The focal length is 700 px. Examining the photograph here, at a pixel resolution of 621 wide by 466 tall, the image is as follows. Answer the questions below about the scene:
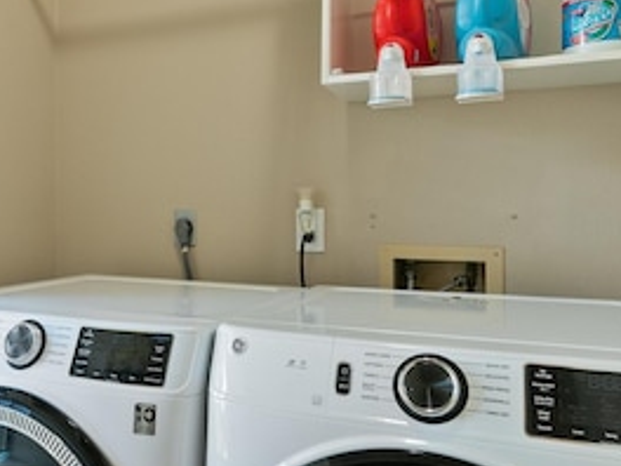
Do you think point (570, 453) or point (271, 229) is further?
point (271, 229)

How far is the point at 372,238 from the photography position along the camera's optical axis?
185 centimetres

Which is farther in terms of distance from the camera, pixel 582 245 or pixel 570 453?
pixel 582 245

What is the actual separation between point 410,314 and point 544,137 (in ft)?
2.21

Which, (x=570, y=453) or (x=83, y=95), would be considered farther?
(x=83, y=95)

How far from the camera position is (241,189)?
1.94 m

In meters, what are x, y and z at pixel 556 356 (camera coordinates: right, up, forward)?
(0.30, -0.16, 1.01)

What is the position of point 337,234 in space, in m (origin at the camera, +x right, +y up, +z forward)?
(0.05, 0.00, 1.87)

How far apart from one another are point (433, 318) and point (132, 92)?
3.87 feet

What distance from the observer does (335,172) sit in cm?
188

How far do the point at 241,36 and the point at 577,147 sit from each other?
865 mm

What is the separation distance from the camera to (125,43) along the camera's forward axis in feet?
6.62

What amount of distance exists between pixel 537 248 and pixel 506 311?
0.44 meters

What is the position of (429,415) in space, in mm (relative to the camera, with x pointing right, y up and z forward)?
(143, -238, 986)

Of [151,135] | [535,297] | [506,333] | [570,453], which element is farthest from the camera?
[151,135]

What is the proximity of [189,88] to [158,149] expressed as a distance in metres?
0.20

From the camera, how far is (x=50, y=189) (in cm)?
207

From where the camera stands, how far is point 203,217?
1.96 metres

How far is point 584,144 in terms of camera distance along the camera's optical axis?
1.75 metres

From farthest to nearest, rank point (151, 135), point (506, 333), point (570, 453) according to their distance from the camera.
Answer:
point (151, 135) > point (506, 333) > point (570, 453)

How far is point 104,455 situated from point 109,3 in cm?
145

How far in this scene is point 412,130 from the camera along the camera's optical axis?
1.83 meters

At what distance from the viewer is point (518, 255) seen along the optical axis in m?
1.78
